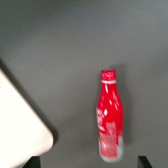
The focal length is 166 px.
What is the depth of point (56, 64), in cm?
31.7
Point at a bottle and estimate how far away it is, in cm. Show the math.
Position in the image: (109, 122)
Opposite edges: (96, 116), (123, 116)
Size in pixels = 123 - 96 = 27 px
Real size ≈ 5.0 cm
Depth = focal length * real size / size in pixels = 166 * 5.0 / 27 = 30.7 cm
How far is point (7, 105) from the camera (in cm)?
34.6
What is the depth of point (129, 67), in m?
0.31
